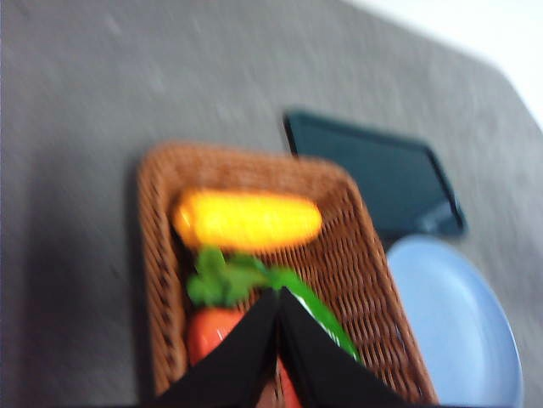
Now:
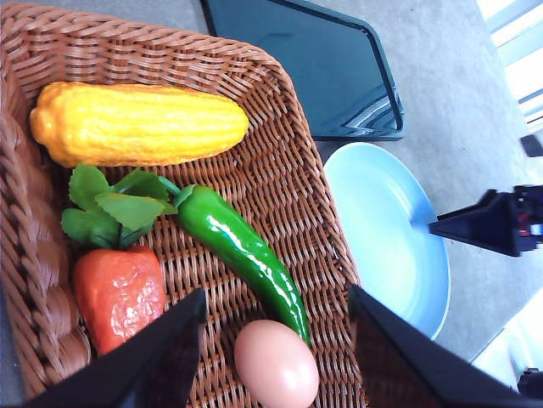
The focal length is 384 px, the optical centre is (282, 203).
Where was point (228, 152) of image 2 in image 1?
[304, 244]
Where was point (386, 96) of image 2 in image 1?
[446, 200]
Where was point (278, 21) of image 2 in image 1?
[346, 142]
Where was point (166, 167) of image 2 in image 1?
[256, 254]
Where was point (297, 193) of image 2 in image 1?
[362, 280]
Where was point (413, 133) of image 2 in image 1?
[476, 232]
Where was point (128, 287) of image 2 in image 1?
hidden
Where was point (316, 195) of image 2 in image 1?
[379, 282]
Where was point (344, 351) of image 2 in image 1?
out of view
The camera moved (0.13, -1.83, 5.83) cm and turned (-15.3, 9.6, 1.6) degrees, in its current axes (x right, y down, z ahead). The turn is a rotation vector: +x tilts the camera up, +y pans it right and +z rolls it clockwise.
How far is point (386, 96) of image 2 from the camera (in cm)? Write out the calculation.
Match in image 1: (446, 200)
Lens distortion: small
Without the rotation = (446, 200) rotated by (15.3, -9.6, -1.6) degrees = (377, 94)
Shift in x = 377 - 386 = -9 px, too small to triangulate
Depth: about 50.8 cm
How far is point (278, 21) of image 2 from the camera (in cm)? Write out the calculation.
Match in image 1: (346, 142)
Lens distortion: small
Without the rotation = (346, 142) rotated by (15.3, -9.6, -1.6) degrees = (280, 30)
Shift in y = 30 - 21 = 9 px, too small to triangulate
Depth: about 40.5 cm
